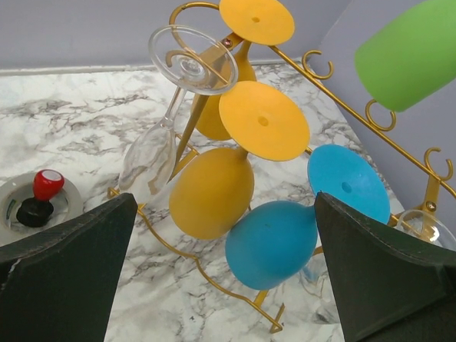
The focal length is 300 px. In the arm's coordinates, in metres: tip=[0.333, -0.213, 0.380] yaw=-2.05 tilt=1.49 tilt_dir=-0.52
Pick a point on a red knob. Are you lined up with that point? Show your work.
Red knob: at (47, 180)
Going straight down, the gripper lands at: (136, 308)
Gap right in the image ≈ -0.147 m
Gap up in the image ≈ 0.132 m
Image right, in the arm's axes = (cos(yaw), sin(yaw)) = (cos(-2.05), sin(-2.05)) = (-0.461, -0.887)
Image up, in the arm's axes = (-sin(yaw), cos(yaw)) = (0.887, -0.461)
Move = gap right × image right + gap up × image up = -0.147 × (-0.461, -0.887) + 0.132 × (0.887, -0.461) = (0.185, 0.070) m
New position = tip + move = (0.333, -0.213) + (0.185, 0.070) = (0.518, -0.143) m
Distance to move = √(0.185² + 0.070²) = 0.198 m
Lined up (within 0.02 m)? 0.198 ≥ 0.02, so no
